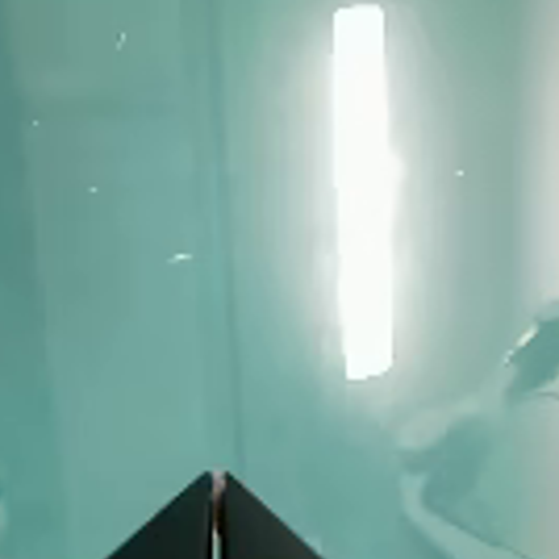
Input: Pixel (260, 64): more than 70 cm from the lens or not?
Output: No
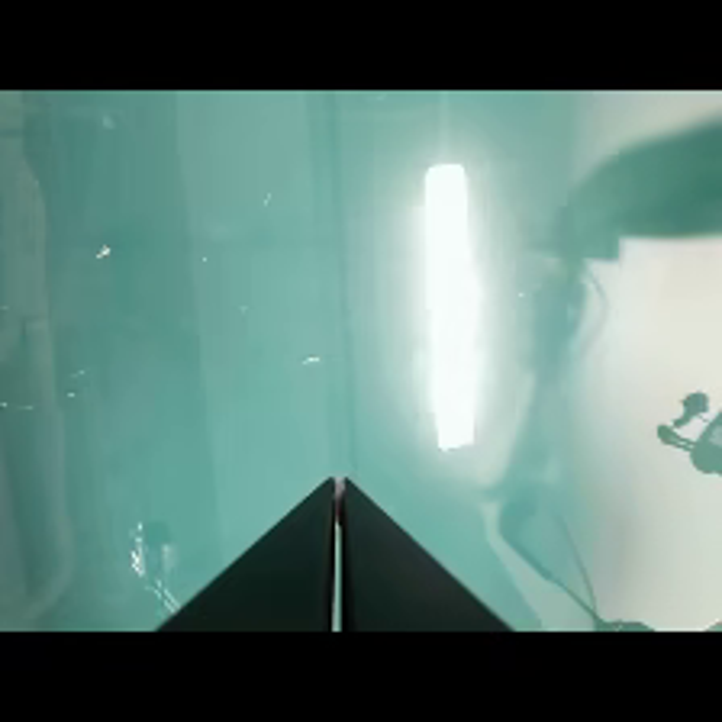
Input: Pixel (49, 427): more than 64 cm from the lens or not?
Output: No
